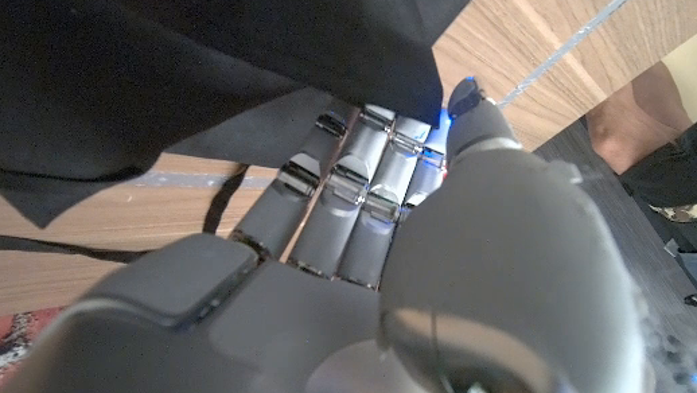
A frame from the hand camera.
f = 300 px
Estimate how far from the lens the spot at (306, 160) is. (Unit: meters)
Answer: 0.111 m
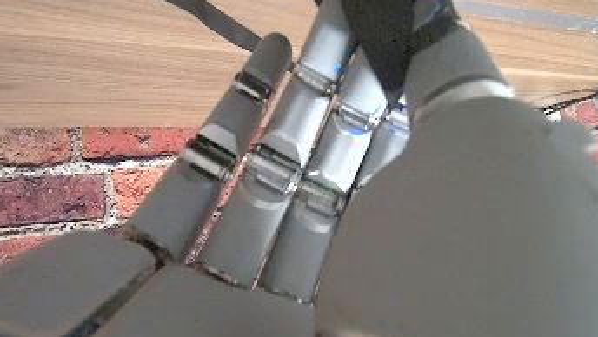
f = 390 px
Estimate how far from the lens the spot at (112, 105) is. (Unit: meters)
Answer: 0.454 m
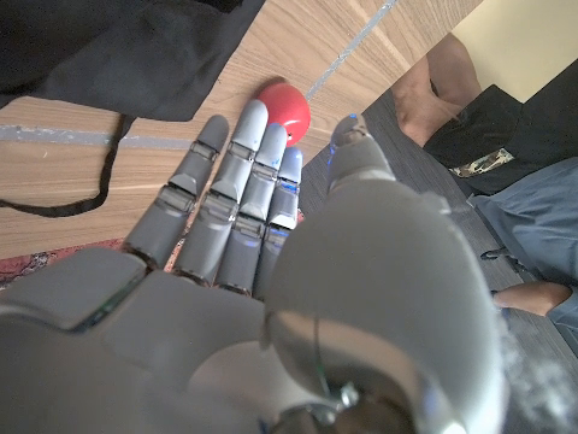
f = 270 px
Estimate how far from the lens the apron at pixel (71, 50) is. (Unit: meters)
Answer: 0.190 m
